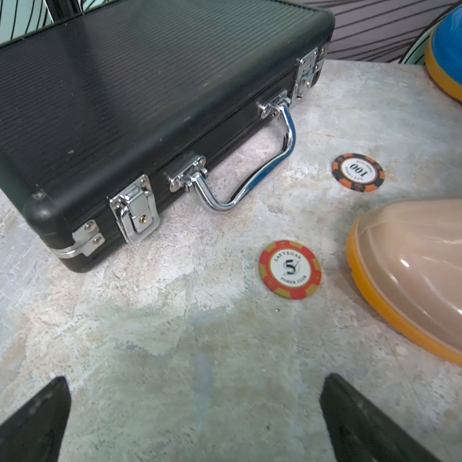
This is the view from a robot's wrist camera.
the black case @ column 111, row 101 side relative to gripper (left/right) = left
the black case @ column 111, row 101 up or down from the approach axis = up
